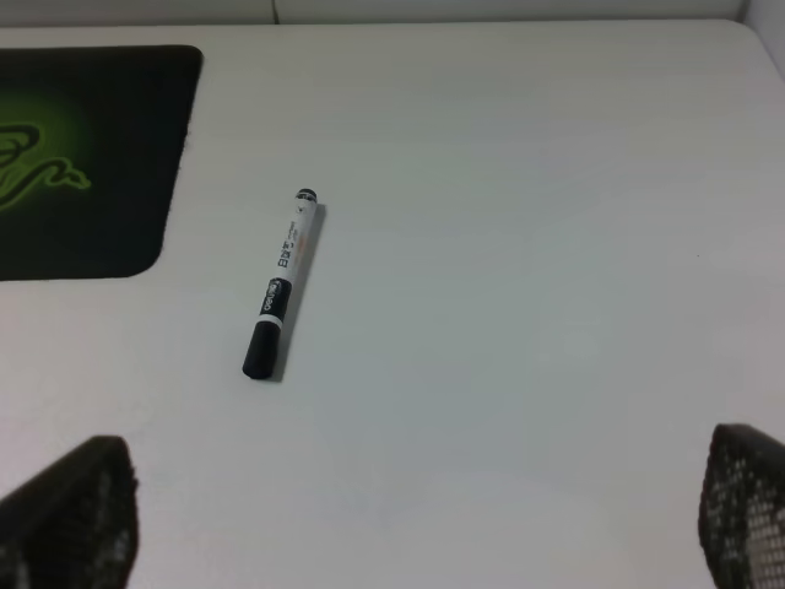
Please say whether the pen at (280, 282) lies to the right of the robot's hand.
No.
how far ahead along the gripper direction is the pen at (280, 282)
~314mm.
